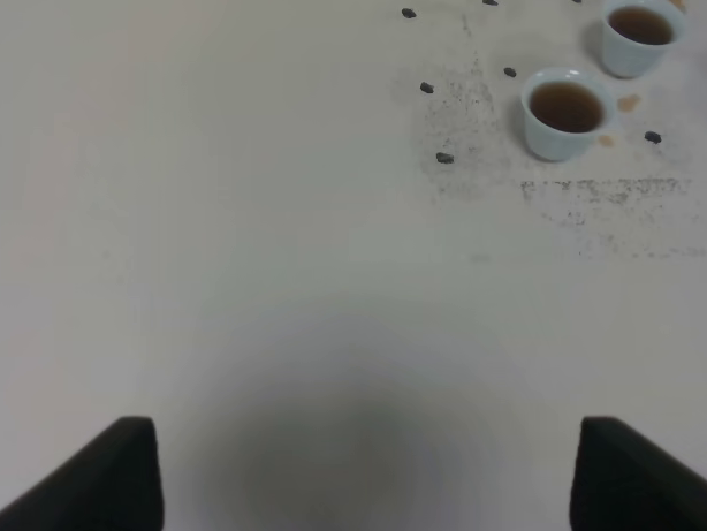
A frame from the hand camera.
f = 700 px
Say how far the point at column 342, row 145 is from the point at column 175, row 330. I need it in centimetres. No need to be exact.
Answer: 15 centimeters.
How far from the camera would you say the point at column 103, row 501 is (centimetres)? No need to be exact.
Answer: 9 centimeters.
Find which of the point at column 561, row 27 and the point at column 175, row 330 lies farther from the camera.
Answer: The point at column 561, row 27.
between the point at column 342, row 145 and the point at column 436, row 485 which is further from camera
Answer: The point at column 342, row 145.
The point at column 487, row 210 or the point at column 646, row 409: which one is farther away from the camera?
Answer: The point at column 487, row 210.
